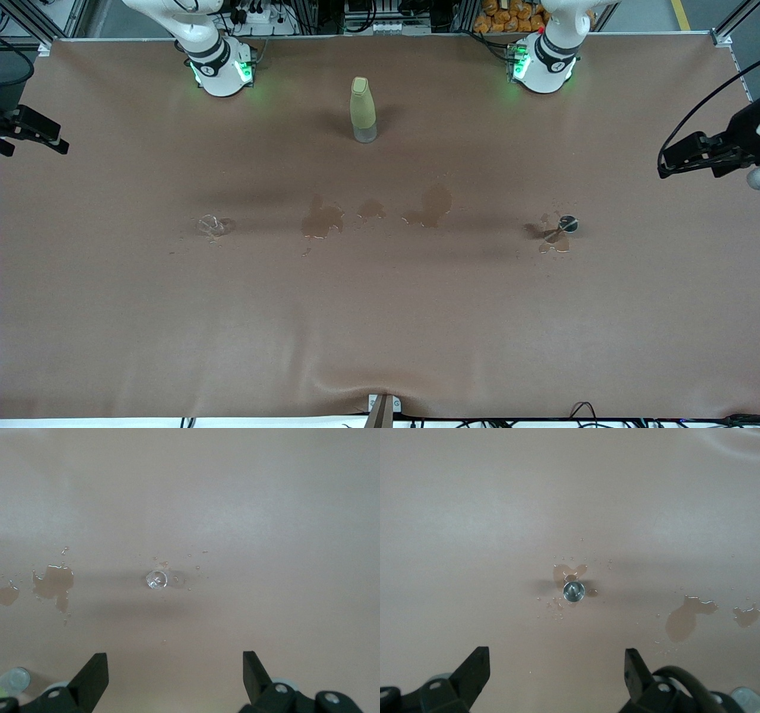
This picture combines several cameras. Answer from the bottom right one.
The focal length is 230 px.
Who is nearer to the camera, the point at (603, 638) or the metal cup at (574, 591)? metal cup at (574, 591)
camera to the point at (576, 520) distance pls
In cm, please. 60
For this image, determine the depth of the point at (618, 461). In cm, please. 58
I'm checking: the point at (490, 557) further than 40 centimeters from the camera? Yes
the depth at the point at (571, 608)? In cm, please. 63
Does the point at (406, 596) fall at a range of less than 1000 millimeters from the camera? Yes
